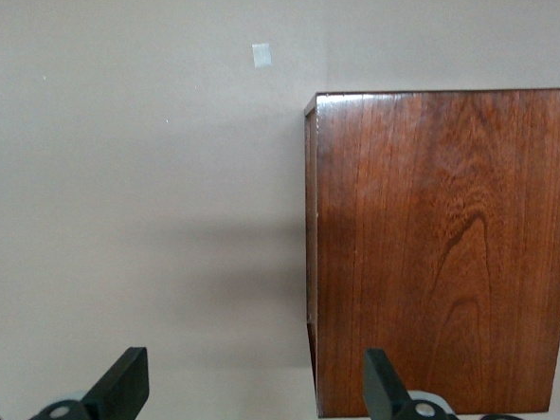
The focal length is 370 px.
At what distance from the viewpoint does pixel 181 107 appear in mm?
536

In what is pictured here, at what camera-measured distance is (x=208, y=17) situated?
513 mm

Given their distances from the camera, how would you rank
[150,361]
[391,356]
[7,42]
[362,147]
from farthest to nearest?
1. [150,361]
2. [7,42]
3. [391,356]
4. [362,147]

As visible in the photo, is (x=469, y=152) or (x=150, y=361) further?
(x=150, y=361)

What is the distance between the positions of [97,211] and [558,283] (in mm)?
602

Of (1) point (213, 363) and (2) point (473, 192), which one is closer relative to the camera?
(2) point (473, 192)

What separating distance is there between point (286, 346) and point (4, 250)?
47.8 centimetres

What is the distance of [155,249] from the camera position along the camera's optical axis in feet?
1.884

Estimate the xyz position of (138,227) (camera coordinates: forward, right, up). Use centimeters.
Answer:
(56.8, -21.9, -2.7)

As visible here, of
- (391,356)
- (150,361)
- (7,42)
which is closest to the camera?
(391,356)

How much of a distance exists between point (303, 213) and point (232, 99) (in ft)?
0.652

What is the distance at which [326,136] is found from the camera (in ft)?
1.113

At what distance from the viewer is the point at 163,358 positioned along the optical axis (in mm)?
610

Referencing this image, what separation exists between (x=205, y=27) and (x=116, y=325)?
0.482 meters

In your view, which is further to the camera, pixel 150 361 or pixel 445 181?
pixel 150 361

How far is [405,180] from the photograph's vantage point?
1.138ft

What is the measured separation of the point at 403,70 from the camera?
0.527 metres

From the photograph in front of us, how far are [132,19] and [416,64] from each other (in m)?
0.405

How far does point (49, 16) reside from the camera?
51.3 cm

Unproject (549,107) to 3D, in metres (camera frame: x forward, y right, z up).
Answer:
(0.336, 0.246, 0.094)

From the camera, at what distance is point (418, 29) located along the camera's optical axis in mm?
517

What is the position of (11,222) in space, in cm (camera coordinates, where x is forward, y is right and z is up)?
(56.6, -41.8, -1.9)

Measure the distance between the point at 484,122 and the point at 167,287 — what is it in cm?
49.0
